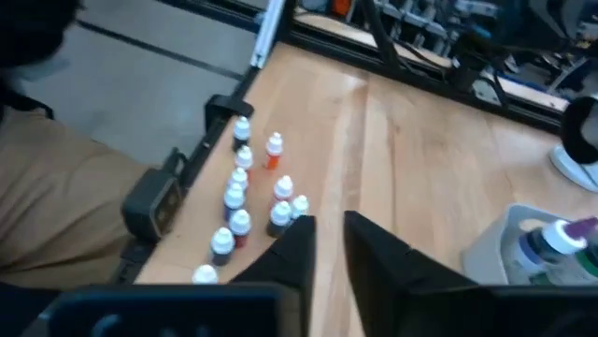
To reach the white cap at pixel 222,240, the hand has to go left.
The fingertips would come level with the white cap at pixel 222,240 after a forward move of 11.7 cm.
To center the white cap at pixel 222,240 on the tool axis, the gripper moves 7.5 cm to the left and 8.6 cm down.
